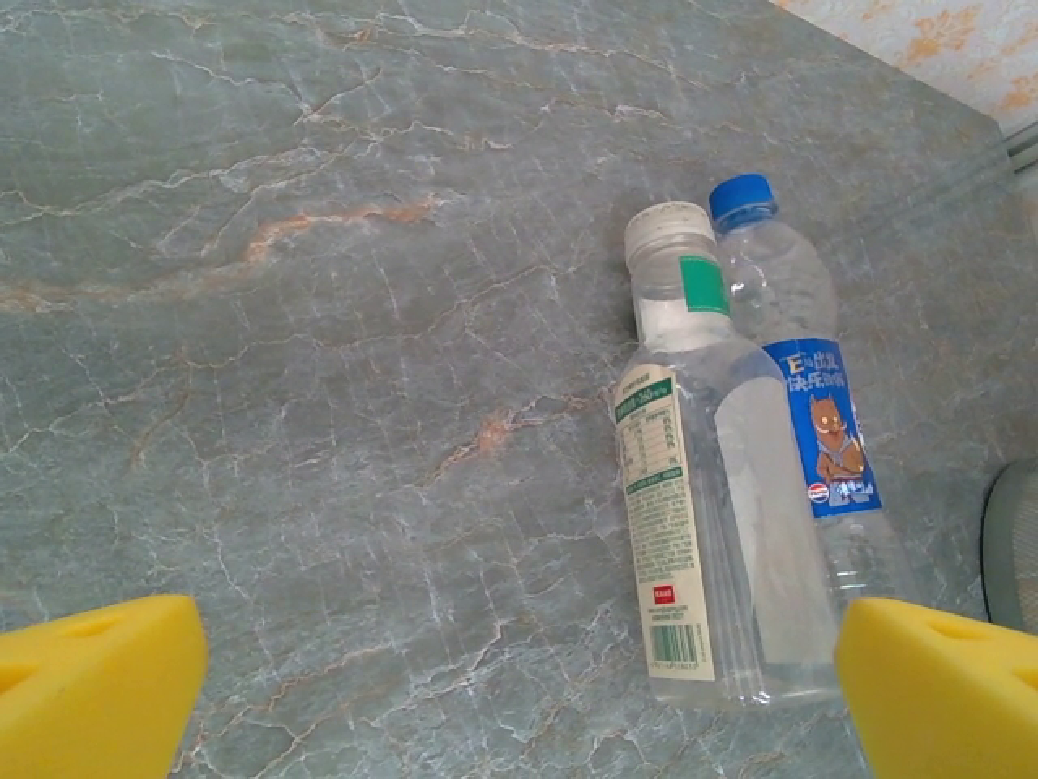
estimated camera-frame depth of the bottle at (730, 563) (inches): 9
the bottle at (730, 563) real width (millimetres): 66
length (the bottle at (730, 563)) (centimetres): 20
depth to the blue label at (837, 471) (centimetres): 26
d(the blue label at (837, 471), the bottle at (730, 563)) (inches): 3
